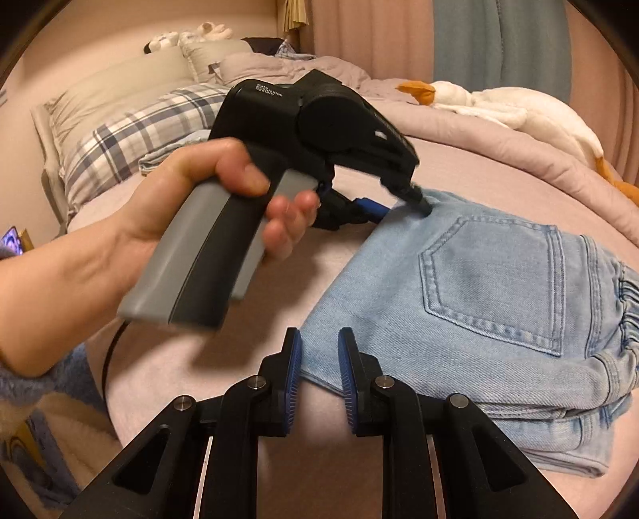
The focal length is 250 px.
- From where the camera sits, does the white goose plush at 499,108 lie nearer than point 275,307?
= no
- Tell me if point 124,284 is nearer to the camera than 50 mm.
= no
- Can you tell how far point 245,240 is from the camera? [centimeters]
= 11.9
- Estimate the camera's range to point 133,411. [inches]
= 5.0
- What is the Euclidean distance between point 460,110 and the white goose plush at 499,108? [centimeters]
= 12.9
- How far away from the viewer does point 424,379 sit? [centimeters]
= 10.9
